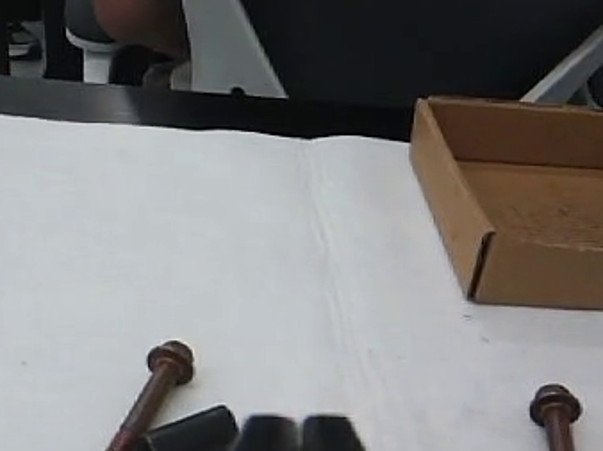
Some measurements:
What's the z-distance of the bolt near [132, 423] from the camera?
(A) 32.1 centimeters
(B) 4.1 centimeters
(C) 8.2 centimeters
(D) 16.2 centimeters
A
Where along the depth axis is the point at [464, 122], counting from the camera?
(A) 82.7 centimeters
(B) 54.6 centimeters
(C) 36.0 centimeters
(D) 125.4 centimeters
B
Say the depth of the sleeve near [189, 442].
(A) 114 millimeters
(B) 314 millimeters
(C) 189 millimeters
B
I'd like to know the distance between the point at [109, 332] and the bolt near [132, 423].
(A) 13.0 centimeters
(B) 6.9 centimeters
B
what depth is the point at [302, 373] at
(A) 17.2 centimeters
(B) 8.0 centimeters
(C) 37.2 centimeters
C
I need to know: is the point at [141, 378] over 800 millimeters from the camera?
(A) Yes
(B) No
B
